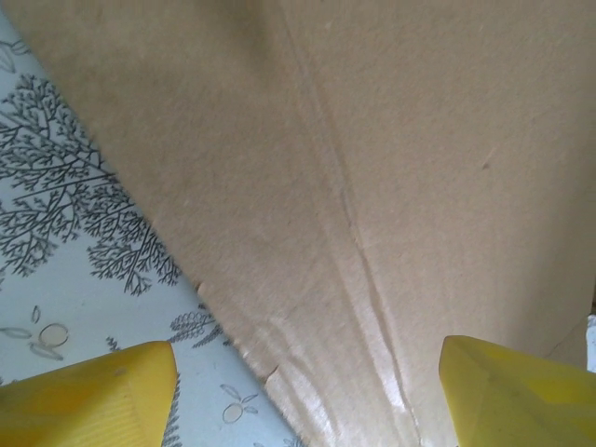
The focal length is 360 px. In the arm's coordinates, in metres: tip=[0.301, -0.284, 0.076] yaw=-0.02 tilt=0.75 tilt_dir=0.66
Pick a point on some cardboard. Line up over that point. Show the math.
Cardboard: pixel (365, 172)
Going straight down, the gripper lands at: (218, 312)
Gap right in the image ≈ 0.068 m
Gap up in the image ≈ 0.056 m
Image right, in the arm's axes = (cos(yaw), sin(yaw)) = (cos(-0.02), sin(-0.02)) = (1.000, -0.020)
Image up, in the arm's axes = (-sin(yaw), cos(yaw)) = (0.020, 1.000)
Move = gap right × image right + gap up × image up = 0.068 × (1.000, -0.020) + 0.056 × (0.020, 1.000) = (0.069, 0.055) m
Goal = tip + move = (0.301, -0.284) + (0.069, 0.055) = (0.370, -0.229) m
Distance to move = √(0.069² + 0.055²) = 0.088 m
Lined up to begin with (within 0.02 m)? 0.088 ≥ 0.02, so no
